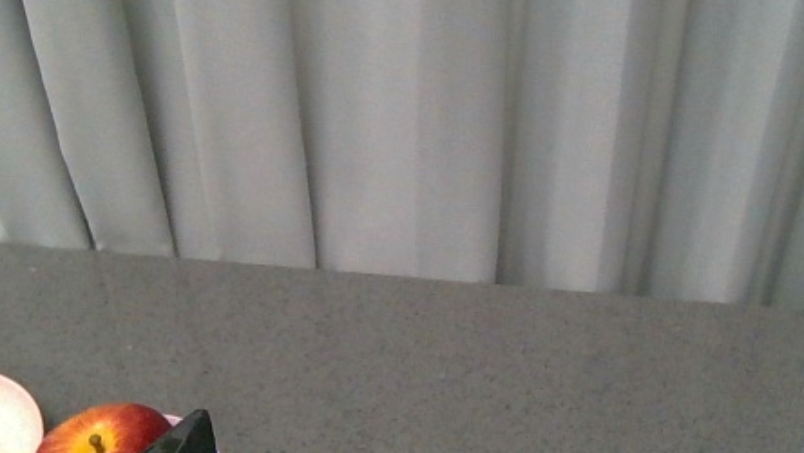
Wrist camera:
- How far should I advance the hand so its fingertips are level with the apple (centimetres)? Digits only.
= 21.0
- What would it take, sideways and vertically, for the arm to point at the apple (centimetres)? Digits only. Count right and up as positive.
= (-19.0, -20.4)
